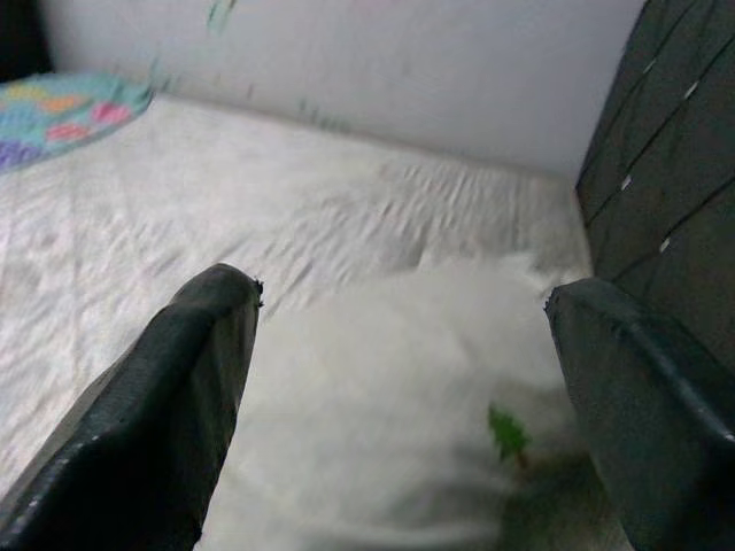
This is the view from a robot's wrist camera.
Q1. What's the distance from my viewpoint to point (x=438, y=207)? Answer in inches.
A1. It's roughly 43 in from the lens.

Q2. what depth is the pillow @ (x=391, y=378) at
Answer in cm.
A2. About 41 cm.

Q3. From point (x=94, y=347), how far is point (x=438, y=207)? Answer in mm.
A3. About 746 mm apart.

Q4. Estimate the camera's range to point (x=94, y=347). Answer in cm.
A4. That's 62 cm.

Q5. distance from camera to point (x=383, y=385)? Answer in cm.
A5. The camera is 41 cm from point (x=383, y=385).

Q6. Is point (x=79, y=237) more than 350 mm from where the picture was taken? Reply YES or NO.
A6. YES.

